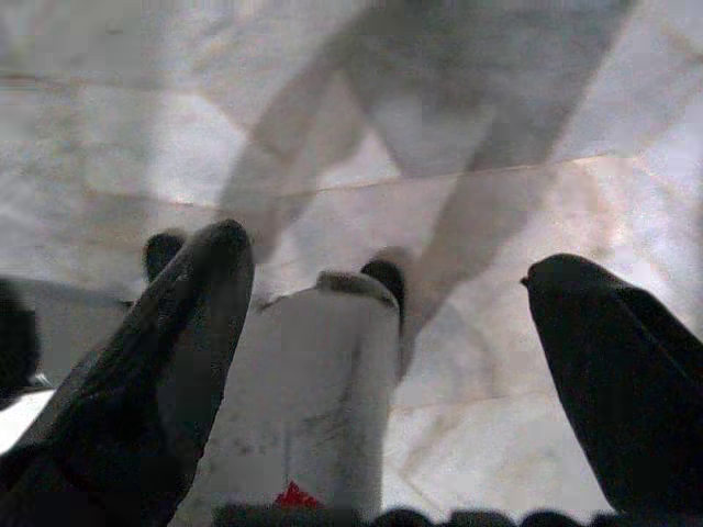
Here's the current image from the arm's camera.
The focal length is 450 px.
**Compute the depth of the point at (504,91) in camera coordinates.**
0.567 m

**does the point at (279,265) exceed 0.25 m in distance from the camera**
yep

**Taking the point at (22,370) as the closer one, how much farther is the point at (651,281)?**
0.287 m

